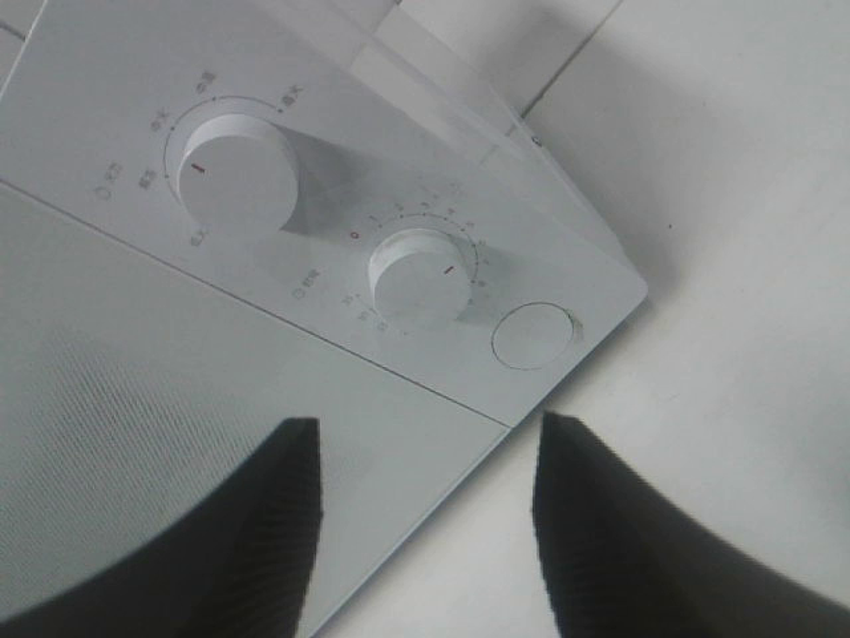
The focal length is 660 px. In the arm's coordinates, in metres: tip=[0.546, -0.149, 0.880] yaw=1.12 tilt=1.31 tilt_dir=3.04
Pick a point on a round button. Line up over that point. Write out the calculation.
Round button: pixel (533, 335)
Spot straight below the gripper: (829, 628)
Offset right in the picture ≈ -0.052 m
Offset up in the picture ≈ 0.121 m
Picture right, in the arm's axes = (cos(yaw), sin(yaw)) = (cos(1.12), sin(1.12)) = (0.436, 0.900)
Picture up, in the arm's axes = (-sin(yaw), cos(yaw)) = (-0.900, 0.436)
Move = offset right · picture right + offset up · picture up = -0.052 · (0.436, 0.900) + 0.121 · (-0.900, 0.436) = (-0.132, 0.006) m
Goal = tip + move = (0.546, -0.149) + (-0.132, 0.006) = (0.414, -0.143) m
Length of the move = √((-0.132)² + 0.006²) = 0.132 m
Lined up before moving (within 0.02 m)? 0.132 ≥ 0.02, so no
